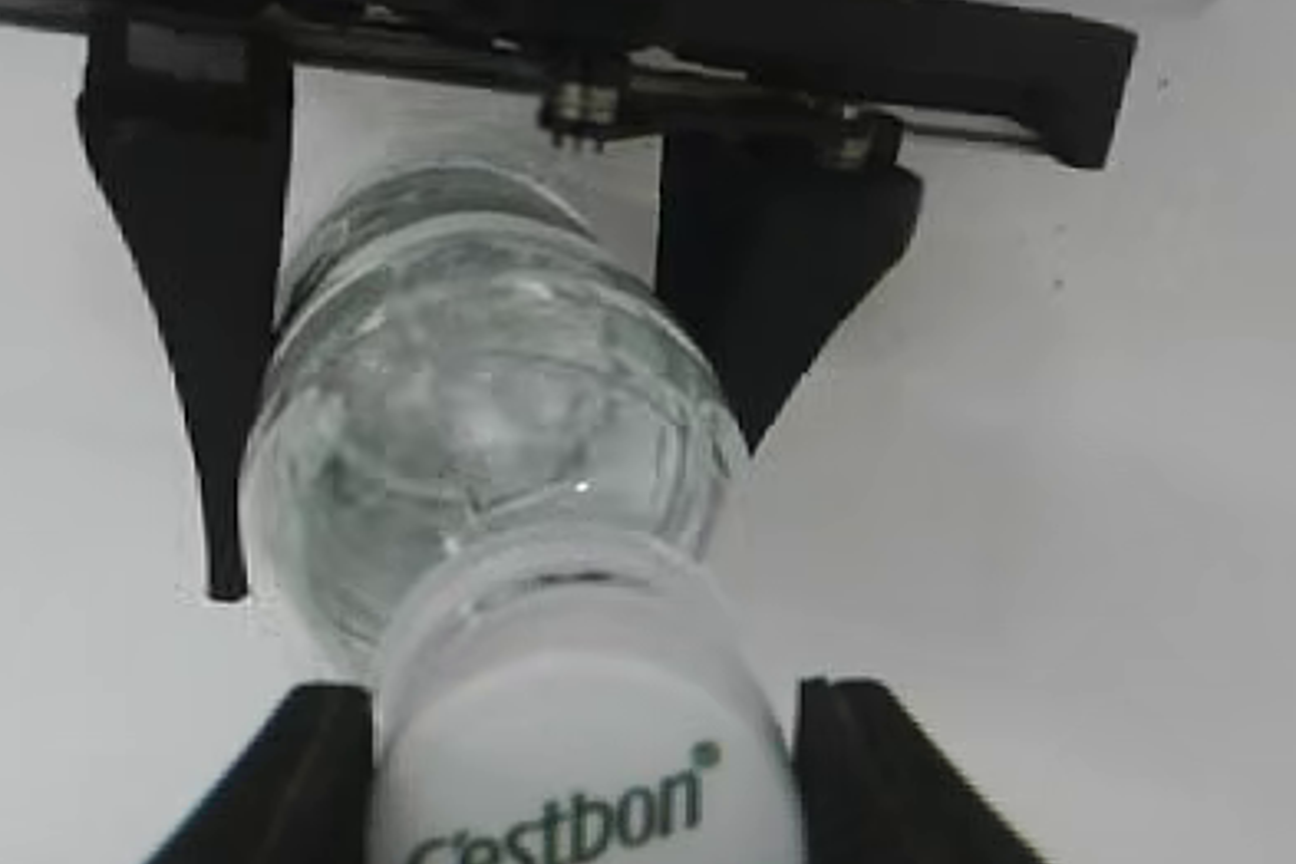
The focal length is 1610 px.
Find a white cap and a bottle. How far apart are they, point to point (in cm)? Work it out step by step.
White cap: pixel (585, 812), depth ≈ 11.3 cm
Bottle: pixel (499, 450), depth ≈ 18.2 cm
Offset in the image plane ≈ 2.8 cm
Depth offset = 18.2 − 11.3 = 6.9 cm
Distance = √(offset in the image plane² + depth offset²) = √(2.8² + 6.9²) = 7.4 cm
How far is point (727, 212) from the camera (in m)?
0.228
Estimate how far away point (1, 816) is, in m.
0.320
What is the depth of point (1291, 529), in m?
0.352
